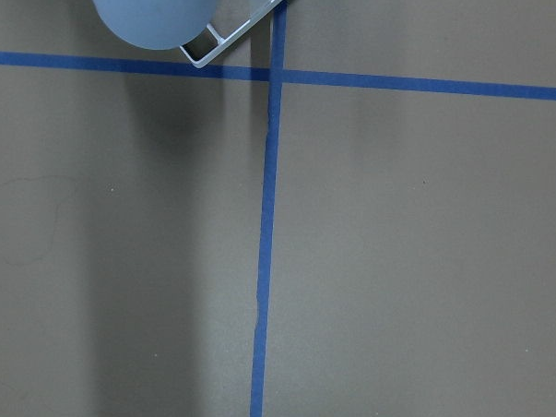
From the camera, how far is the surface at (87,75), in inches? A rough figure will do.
about 13 in
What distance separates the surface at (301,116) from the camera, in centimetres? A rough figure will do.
about 34 cm
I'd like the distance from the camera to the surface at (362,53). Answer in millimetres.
about 340 mm
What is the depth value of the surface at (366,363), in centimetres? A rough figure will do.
about 37 cm
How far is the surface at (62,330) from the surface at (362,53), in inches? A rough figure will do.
about 13 in
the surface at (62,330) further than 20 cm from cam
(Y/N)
Y
